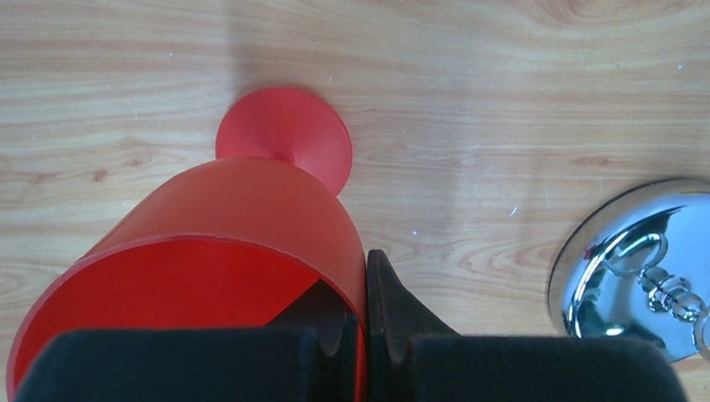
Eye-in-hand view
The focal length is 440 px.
From where this photo was taken, how far away is pixel (341, 28) in meters? Roughly is fine. 0.23 metres
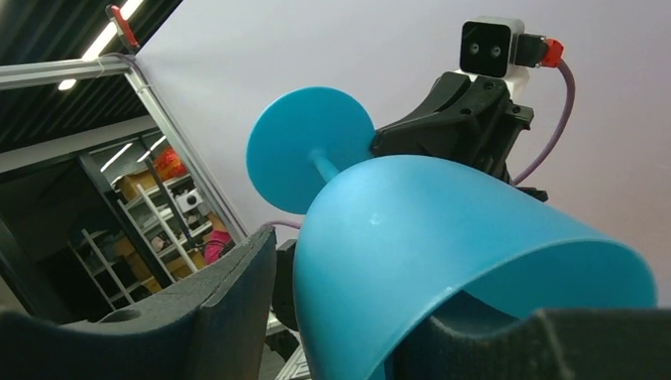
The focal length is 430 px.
From where this photo was taken, how far away is pixel (213, 148) in meters? Roughly is fine. 0.99 metres
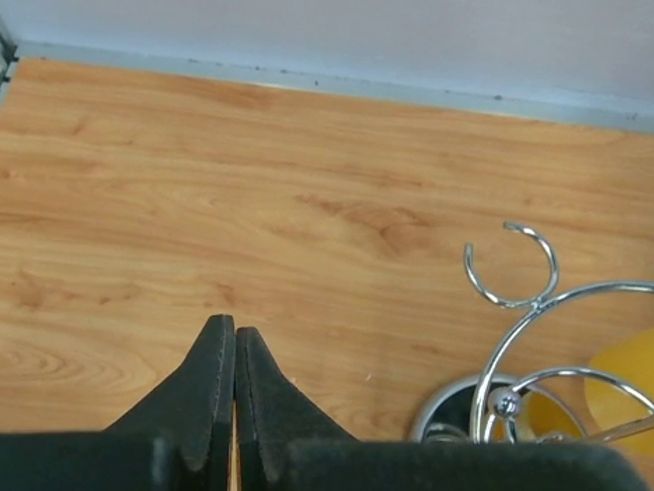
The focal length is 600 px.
From where this photo was taken, how far away is pixel (75, 334) in meters? Roughly is fine. 0.52 metres
